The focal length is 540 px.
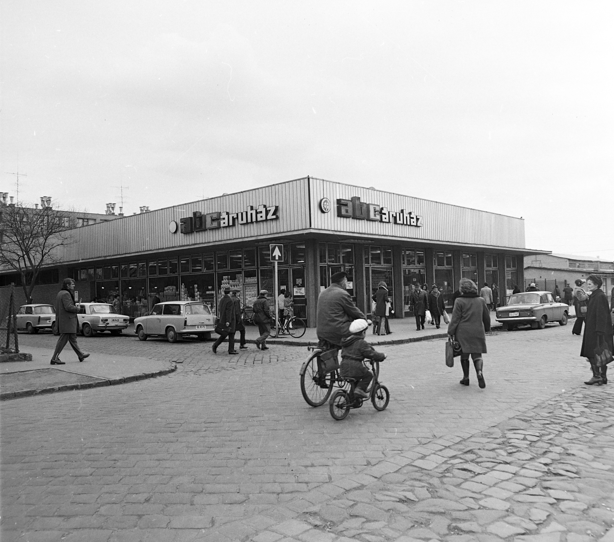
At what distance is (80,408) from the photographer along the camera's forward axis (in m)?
7.88

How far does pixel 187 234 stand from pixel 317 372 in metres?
20.9

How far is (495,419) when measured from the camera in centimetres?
659

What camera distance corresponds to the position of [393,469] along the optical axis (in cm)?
477

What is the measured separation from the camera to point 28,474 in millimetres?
4887

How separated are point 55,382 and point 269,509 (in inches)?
290

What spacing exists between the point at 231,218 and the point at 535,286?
15938mm

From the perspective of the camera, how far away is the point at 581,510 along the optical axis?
3.88 m

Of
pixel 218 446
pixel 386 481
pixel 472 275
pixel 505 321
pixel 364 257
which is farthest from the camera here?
pixel 472 275

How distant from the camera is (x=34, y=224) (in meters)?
33.6

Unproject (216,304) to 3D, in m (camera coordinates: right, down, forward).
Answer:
(-4.58, 1.66, 27.44)

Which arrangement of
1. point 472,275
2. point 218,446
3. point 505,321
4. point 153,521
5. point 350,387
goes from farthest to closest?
point 472,275 > point 505,321 > point 350,387 > point 218,446 > point 153,521

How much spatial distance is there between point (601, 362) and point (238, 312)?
9.51 m

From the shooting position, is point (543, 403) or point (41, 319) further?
point (41, 319)

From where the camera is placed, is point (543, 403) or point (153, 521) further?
point (543, 403)

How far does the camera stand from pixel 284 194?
22531 mm

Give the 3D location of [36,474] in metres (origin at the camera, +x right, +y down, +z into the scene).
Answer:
(-2.43, 1.83, 4.88)

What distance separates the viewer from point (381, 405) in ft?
23.6

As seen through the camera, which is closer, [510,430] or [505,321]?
[510,430]

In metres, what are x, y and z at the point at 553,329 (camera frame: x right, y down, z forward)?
(9.49, 2.26, 20.97)

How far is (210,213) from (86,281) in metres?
15.1

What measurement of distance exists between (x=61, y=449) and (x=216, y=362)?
781 cm

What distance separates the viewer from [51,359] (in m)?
13.0
